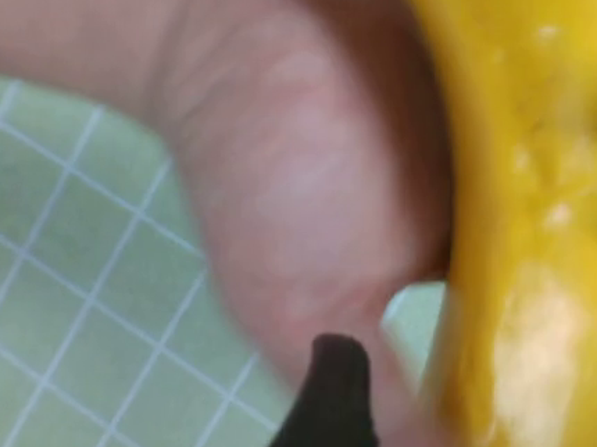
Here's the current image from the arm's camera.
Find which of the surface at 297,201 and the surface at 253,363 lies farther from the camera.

The surface at 253,363.

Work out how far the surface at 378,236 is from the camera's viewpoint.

Around 13.7 centimeters.

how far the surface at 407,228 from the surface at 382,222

Around 0.5 centimeters.

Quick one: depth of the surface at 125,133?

Around 39.9 centimeters.

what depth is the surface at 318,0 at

Around 13.3 centimeters.

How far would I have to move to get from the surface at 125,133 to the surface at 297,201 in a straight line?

Around 28.1 centimeters.

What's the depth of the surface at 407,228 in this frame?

Around 13.8 centimeters.

